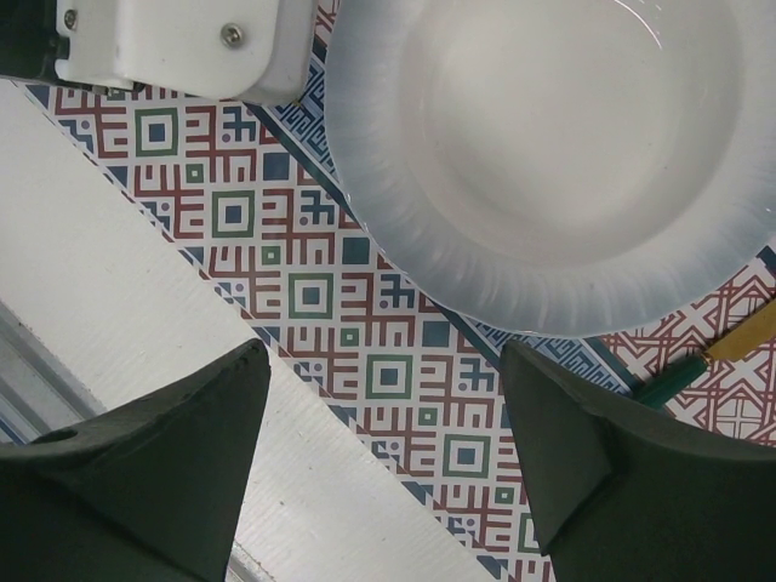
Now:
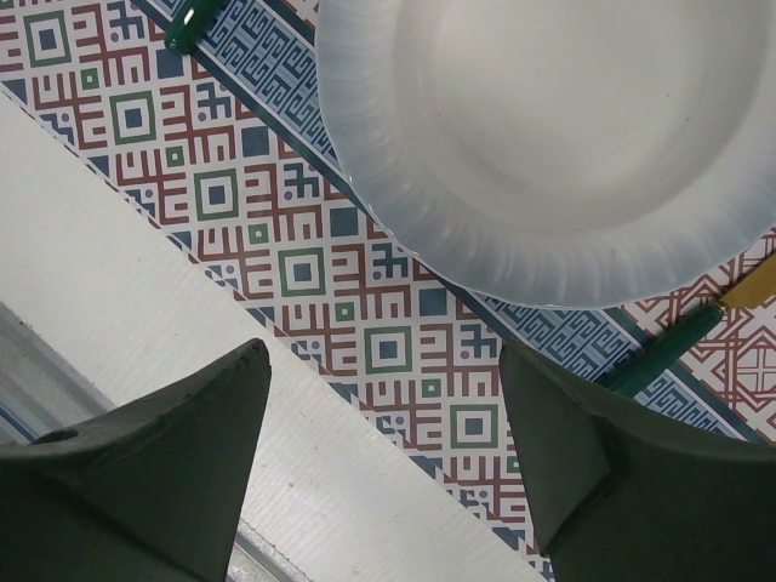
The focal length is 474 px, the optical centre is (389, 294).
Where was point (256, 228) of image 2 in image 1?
[269, 250]
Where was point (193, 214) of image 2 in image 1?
[208, 230]
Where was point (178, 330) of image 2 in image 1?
[182, 343]
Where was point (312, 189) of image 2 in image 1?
[327, 217]
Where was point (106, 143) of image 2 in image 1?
[126, 154]
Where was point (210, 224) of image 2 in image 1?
[224, 242]
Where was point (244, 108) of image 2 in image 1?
[268, 134]
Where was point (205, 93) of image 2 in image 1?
[231, 116]
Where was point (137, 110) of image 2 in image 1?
[161, 125]
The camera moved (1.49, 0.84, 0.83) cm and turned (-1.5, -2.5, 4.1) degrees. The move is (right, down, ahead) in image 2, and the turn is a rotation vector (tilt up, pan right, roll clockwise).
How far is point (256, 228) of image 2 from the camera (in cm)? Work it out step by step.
Match in image 1: (269, 250)
Lens distortion: small
Without the rotation = (269, 250) rotated by (1.5, 2.5, -4.1) degrees = (287, 246)
Parallax in x = 287 - 256 = 31 px
Pixels from centre = 287 - 389 = -102 px
Depth = (focal length * move right - pixels from centre * move ahead) / parallax = (474 * 1.49 - (-102) * 0.83) / 31 = (706.26 - (-84.66)) / 31 = 790.92 / 31 = 25.5 cm
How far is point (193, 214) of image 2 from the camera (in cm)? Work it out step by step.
Match in image 1: (208, 230)
Lens distortion: small
Without the rotation = (208, 230) rotated by (1.5, 2.5, -4.1) degrees = (226, 231)
Parallax in x = 226 - 193 = 33 px
Pixels from centre = 226 - 389 = -163 px
Depth = (focal length * move right - pixels from centre * move ahead) / parallax = (474 * 1.49 - (-163) * 0.83) / 33 = (706.26 - (-135.29)) / 33 = 841.55 / 33 = 25.5 cm
